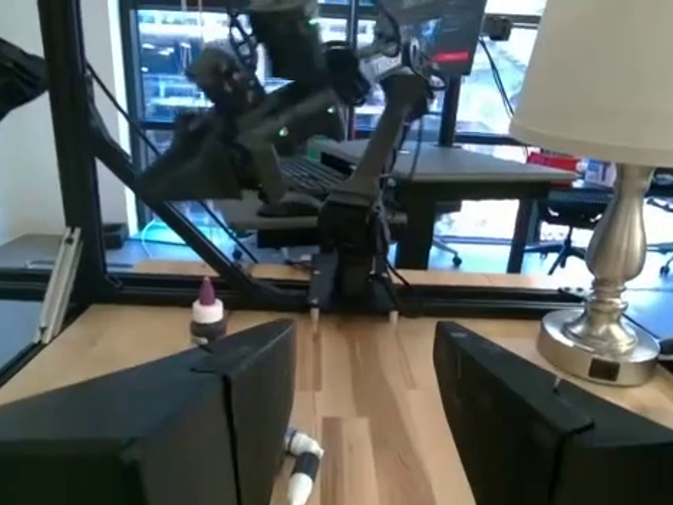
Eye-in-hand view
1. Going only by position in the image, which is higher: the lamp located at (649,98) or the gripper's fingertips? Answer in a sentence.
The lamp located at (649,98) is higher in the image.
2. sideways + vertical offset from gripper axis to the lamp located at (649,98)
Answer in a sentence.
Translate 9.9 inches to the right and 1.8 inches up.
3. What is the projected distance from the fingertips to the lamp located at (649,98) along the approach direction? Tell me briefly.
The lamp located at (649,98): 12.0 inches.
